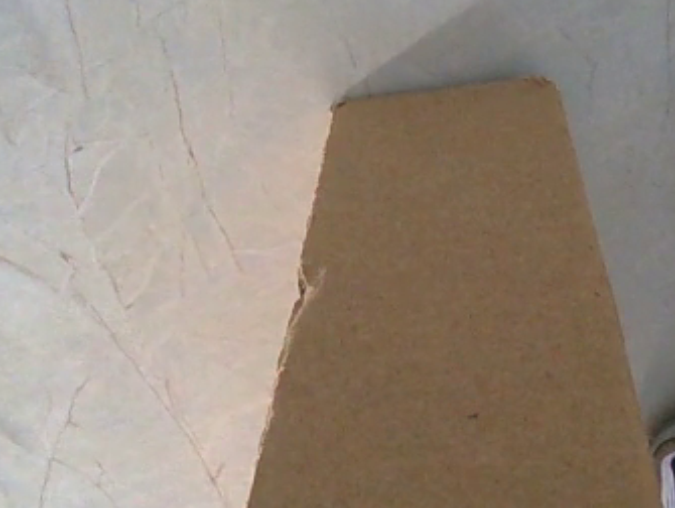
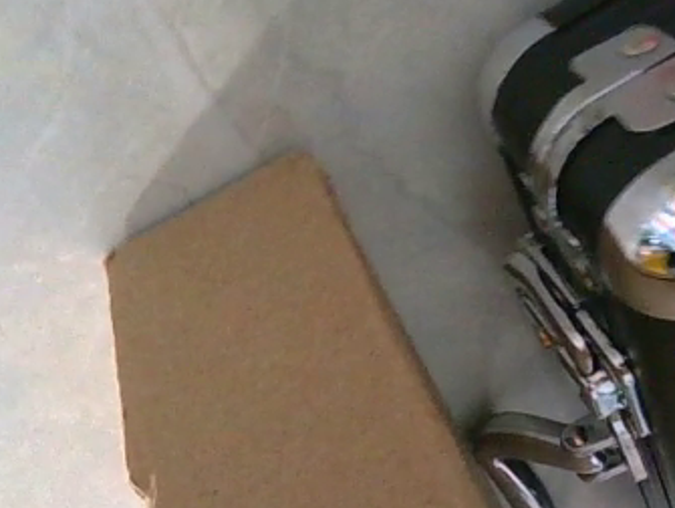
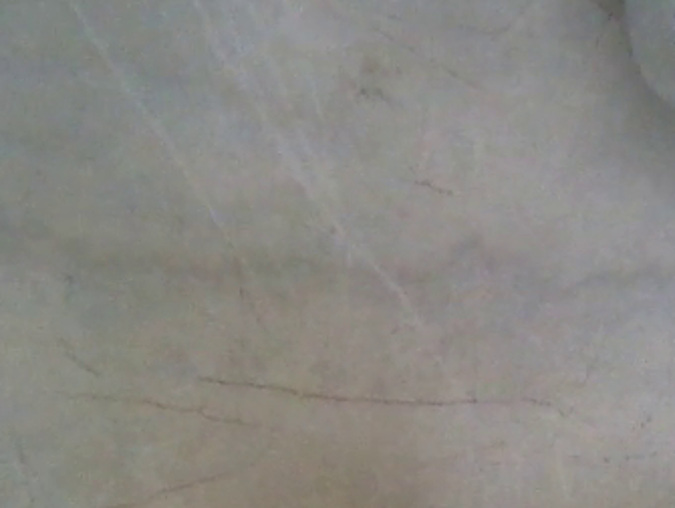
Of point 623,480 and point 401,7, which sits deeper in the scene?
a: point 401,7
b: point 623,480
b
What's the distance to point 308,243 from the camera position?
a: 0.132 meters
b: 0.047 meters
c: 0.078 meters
c
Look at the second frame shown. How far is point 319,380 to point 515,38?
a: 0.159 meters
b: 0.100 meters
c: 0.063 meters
c
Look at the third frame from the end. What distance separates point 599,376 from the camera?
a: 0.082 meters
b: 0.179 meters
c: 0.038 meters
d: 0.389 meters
a
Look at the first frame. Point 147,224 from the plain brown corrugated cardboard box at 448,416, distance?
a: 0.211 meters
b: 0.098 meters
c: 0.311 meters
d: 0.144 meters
b
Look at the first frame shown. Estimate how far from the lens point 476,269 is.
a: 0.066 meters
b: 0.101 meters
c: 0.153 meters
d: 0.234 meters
b
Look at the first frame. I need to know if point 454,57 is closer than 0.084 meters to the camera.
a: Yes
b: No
b
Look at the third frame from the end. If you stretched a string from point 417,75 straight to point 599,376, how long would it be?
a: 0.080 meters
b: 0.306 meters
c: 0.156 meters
a
